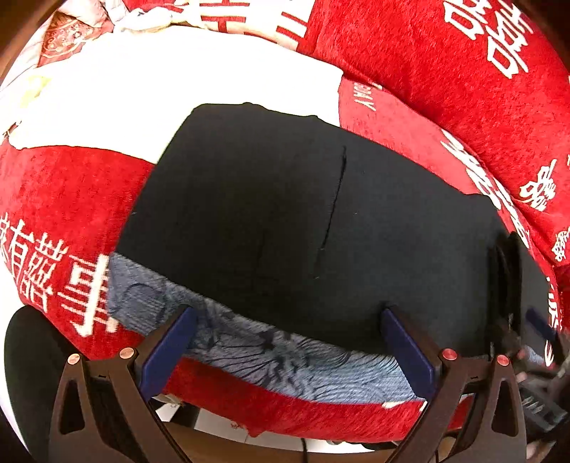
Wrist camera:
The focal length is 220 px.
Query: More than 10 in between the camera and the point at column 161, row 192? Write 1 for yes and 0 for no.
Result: 0
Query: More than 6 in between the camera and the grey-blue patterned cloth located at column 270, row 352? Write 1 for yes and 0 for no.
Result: 0
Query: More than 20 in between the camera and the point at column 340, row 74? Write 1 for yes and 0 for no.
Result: 0
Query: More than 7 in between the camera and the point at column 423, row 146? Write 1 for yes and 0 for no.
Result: 1
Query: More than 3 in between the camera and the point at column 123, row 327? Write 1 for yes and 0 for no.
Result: 1
